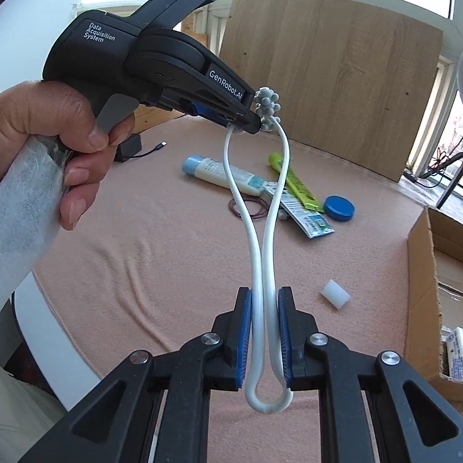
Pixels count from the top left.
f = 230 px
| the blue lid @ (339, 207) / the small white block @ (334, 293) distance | 154 millimetres. |
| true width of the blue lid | 49 millimetres. |
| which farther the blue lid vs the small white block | The blue lid. |
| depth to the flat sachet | 311 millimetres. |
